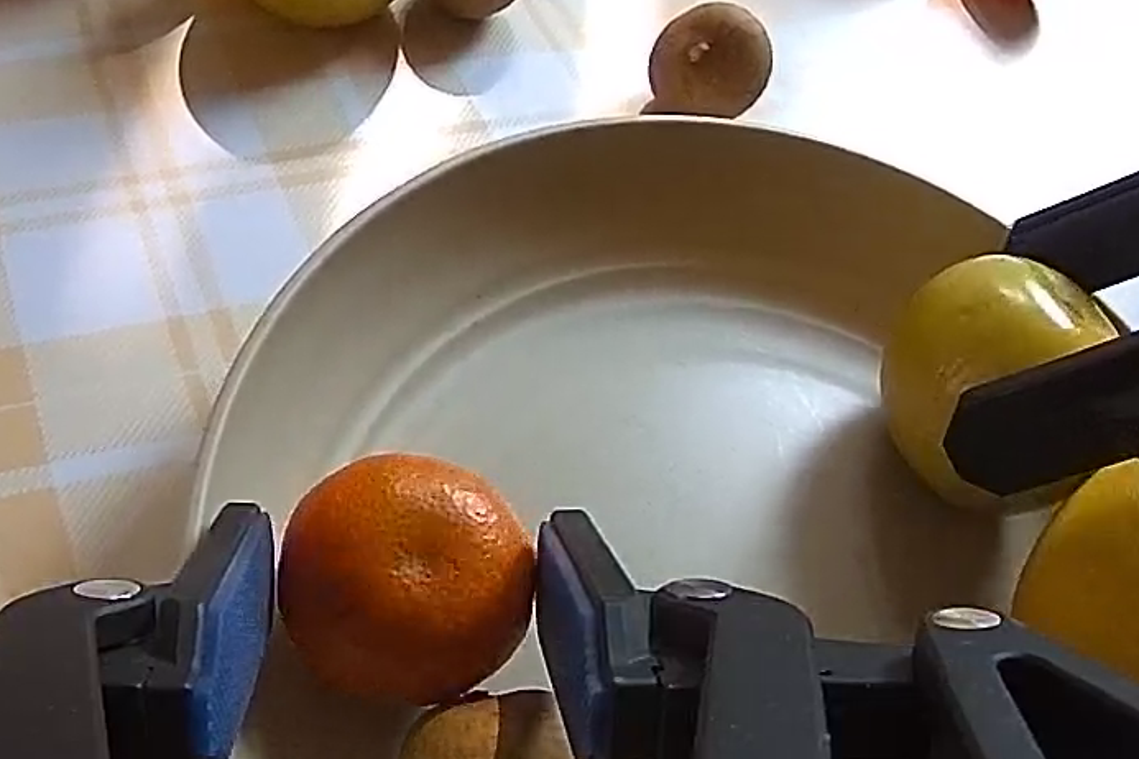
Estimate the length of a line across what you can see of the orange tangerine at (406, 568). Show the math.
Actual span ≈ 3.2 cm
Endpoints: (397, 705), (414, 456)
Span in pixels = √((414 − 397)² + (705 − 456)²) = 250 px
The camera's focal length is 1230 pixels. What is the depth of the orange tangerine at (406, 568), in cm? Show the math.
Depth = focal length × actual span ÷ span in pixels = 1230 × 3.2 ÷ 250 = 15.7 cm
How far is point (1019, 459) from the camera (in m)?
0.178
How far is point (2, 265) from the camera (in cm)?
22.0
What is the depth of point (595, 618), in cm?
11.2
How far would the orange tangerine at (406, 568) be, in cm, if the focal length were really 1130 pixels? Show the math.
Depth = focal length × actual span ÷ span in pixels = 1130 × 3.2 ÷ 250 = 14.5 cm
